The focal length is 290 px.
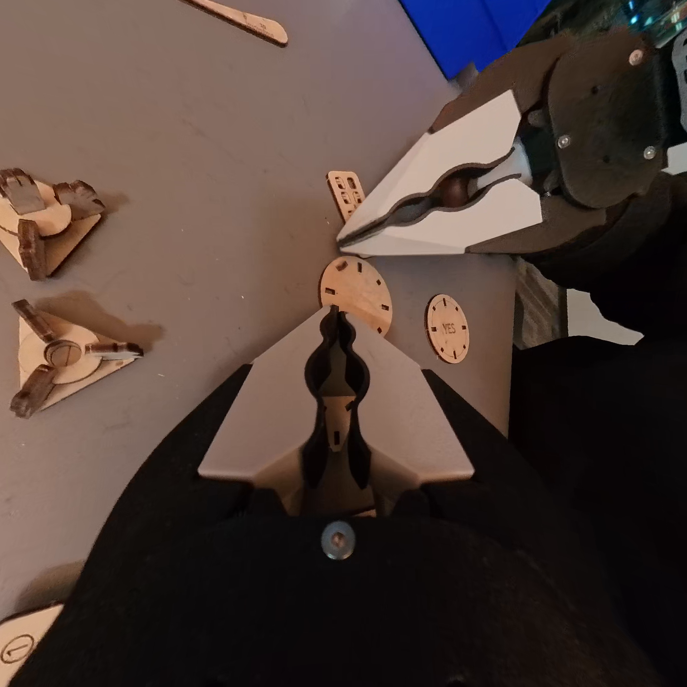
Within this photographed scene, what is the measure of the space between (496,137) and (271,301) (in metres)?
0.131

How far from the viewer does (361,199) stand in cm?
18.2

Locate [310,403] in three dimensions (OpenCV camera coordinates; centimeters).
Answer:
(-1.0, 1.7, 8.3)

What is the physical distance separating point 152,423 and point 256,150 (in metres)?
0.133

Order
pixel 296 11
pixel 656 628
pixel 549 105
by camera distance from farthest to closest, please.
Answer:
pixel 296 11 → pixel 656 628 → pixel 549 105

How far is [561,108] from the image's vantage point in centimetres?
13.0

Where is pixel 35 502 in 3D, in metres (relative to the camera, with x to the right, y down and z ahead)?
(-0.086, 0.044, 0.081)

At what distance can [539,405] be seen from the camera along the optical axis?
24.8 centimetres

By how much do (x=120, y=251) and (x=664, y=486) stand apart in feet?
0.997

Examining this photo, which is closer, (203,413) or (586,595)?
(586,595)

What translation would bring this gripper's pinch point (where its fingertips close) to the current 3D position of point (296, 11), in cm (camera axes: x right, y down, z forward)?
(-2.9, -19.0, 2.5)

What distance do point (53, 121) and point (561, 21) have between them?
444.0 centimetres

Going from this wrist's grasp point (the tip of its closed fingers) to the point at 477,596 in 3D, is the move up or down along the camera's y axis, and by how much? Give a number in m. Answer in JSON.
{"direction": "down", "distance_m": 0.053}

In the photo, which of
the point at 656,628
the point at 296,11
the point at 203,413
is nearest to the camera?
the point at 203,413

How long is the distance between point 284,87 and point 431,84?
188mm

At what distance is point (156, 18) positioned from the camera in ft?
0.407

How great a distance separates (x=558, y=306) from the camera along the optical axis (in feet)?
9.038

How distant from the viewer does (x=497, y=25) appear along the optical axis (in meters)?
0.247

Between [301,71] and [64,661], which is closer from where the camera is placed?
[64,661]

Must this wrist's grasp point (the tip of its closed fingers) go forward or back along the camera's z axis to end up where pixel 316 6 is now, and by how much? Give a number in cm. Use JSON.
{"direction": "forward", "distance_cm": 3.6}

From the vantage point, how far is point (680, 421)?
18.3 cm

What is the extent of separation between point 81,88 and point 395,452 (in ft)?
0.534

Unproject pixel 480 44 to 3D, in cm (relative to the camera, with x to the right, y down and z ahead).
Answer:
(12.4, -27.1, 26.1)

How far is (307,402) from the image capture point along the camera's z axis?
0.083 meters

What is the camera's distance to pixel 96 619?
43 mm

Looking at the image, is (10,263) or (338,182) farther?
(338,182)

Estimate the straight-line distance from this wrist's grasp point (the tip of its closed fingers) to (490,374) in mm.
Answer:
162
